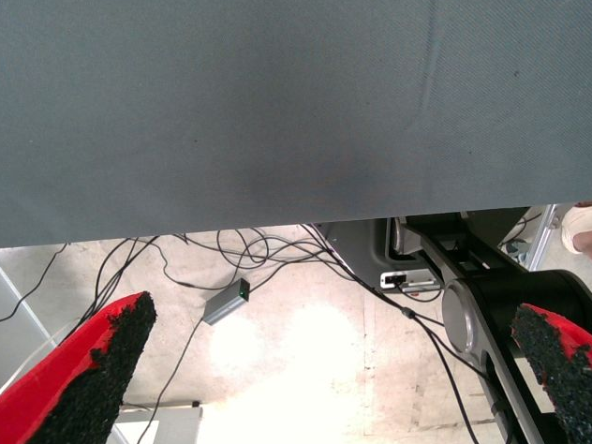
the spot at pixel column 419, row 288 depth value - 40.3 inches.
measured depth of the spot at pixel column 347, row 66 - 7.3 inches.
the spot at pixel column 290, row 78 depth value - 7.4 inches.
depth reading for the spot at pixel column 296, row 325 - 62.1 inches.
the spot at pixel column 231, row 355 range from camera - 66.5 inches.
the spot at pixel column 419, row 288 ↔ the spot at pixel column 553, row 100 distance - 35.1 inches.
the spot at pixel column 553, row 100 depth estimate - 7.7 inches.
